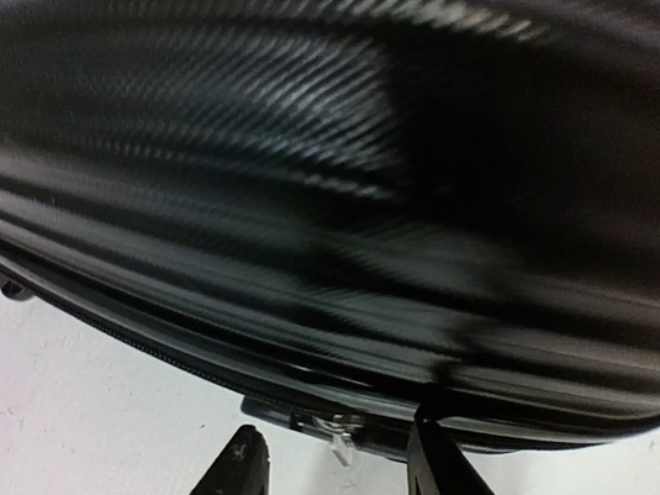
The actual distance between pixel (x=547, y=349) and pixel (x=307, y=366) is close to 0.060 m.
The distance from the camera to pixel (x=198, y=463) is 0.202 m.
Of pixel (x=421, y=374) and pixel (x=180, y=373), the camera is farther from pixel (x=180, y=373).
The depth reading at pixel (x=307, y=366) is 0.108 m.
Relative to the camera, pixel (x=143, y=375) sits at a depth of 0.233 m.
